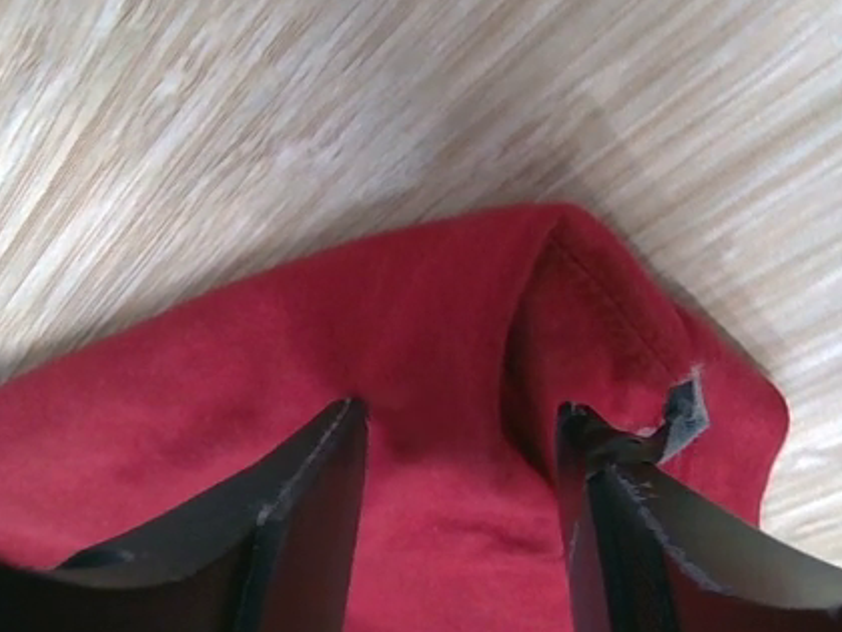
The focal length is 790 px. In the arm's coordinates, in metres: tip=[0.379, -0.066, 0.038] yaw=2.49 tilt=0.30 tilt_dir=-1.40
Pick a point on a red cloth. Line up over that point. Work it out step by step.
Red cloth: pixel (472, 324)
Where the gripper would land: (465, 394)
Error right in the picture ~ 0.000 m
Error up in the picture ~ 0.015 m
Picture right, in the arm's axes = (cos(yaw), sin(yaw)) = (cos(2.49), sin(2.49)) = (-0.795, 0.606)
Picture up, in the arm's axes = (-sin(yaw), cos(yaw)) = (-0.606, -0.795)
Move = error right * picture right + error up * picture up = 0.000 * (-0.795, 0.606) + 0.015 * (-0.606, -0.795) = (-0.009, -0.012) m
Goal = tip + move = (0.379, -0.066) + (-0.009, -0.012) = (0.370, -0.078) m
Distance to move = sqrt((-0.009)**2 + (-0.012)**2) = 0.015 m
Lined up already (within 0.02 m)? 0.015 < 0.02, so yes
